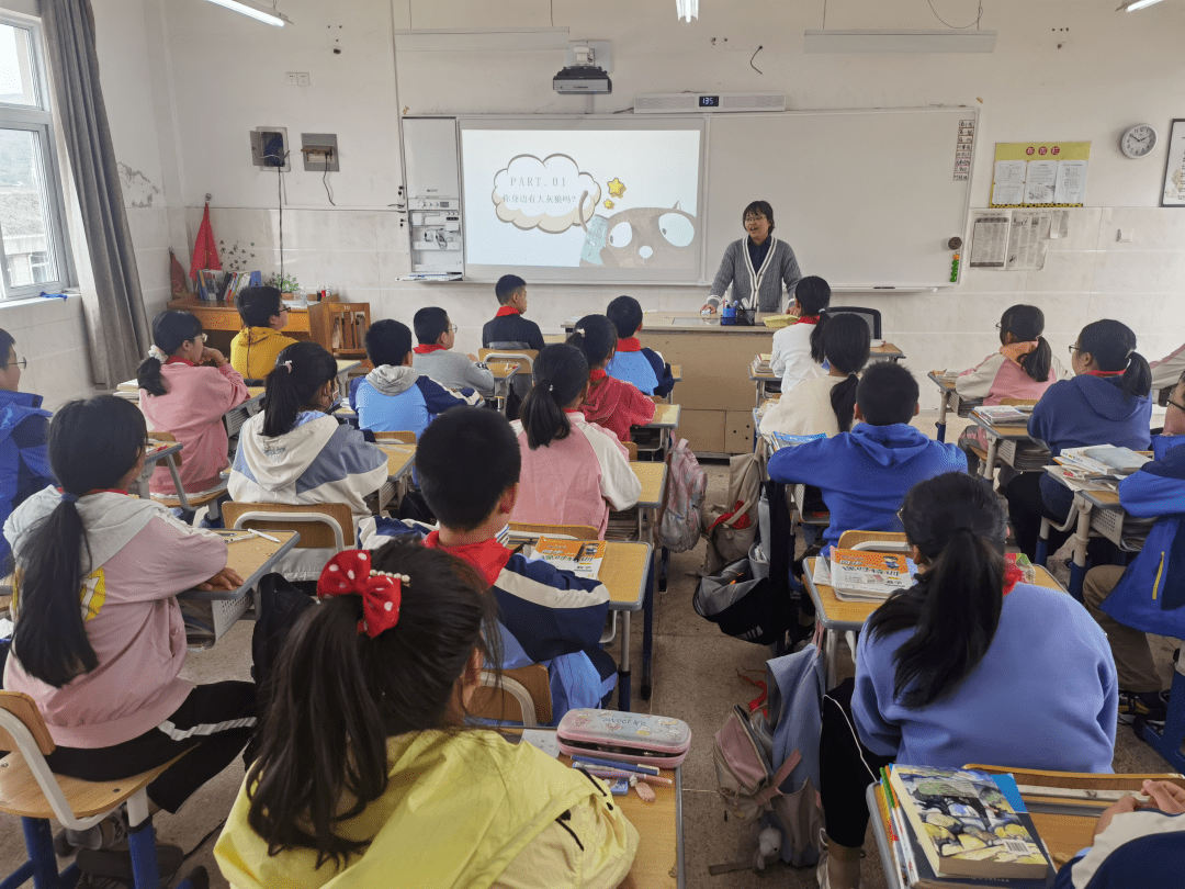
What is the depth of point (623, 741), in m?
1.355
